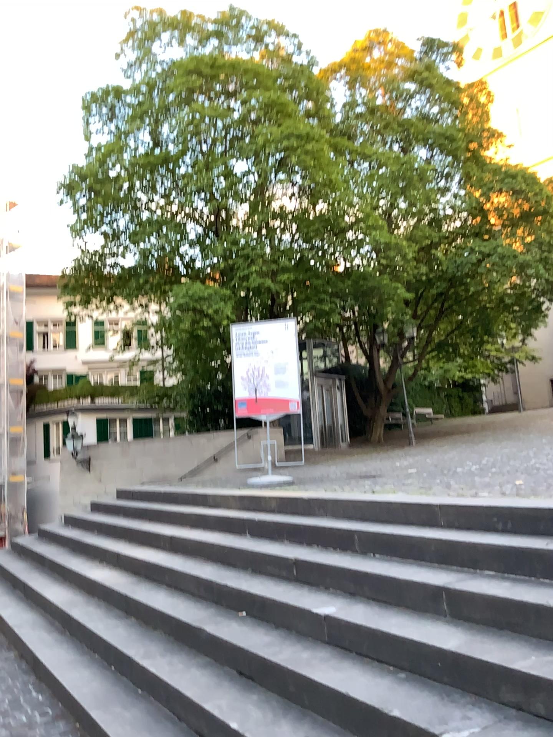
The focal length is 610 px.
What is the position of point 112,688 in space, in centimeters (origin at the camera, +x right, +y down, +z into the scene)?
(-93, 187, 350)

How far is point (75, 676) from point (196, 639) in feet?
2.68

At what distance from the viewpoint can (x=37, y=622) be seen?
480cm

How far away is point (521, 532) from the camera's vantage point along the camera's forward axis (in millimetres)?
3248

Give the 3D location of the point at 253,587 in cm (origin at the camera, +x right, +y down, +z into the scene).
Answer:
(-14, 140, 379)

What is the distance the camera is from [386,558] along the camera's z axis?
3.48 meters

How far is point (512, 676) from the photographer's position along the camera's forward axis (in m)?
2.20

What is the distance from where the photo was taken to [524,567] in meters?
2.87

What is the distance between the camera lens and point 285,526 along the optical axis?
468 cm

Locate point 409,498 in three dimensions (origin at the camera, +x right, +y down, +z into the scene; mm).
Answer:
(906, 932, 4148)

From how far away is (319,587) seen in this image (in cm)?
362

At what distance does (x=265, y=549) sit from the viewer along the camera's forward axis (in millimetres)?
4359

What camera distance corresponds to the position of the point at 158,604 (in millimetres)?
4148

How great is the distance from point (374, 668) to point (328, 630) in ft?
1.43
